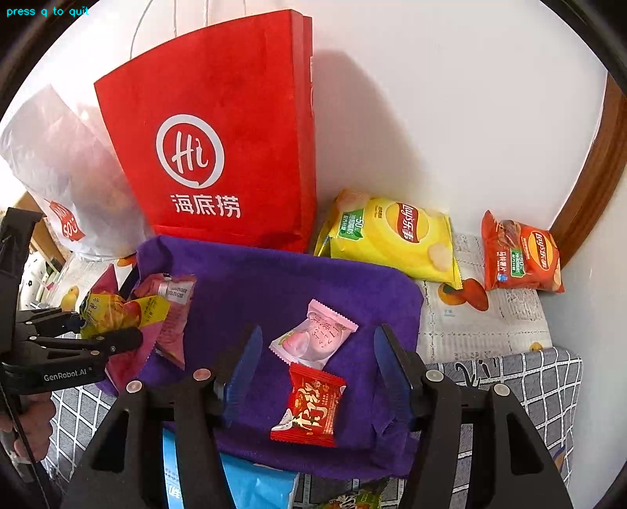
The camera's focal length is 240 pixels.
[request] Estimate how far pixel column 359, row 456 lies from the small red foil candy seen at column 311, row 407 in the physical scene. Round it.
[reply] 6 cm
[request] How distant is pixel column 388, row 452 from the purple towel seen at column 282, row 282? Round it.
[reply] 20 cm
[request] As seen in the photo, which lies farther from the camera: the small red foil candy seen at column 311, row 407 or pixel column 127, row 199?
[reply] pixel column 127, row 199
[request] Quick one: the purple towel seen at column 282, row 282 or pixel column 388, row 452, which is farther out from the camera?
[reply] the purple towel seen at column 282, row 282
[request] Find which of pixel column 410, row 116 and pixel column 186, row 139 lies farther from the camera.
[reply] pixel column 410, row 116
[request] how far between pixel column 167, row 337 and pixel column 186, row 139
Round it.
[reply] 19 cm
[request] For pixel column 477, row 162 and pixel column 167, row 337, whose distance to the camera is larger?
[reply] pixel column 477, row 162
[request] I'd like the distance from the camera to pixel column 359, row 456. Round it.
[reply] 15 cm
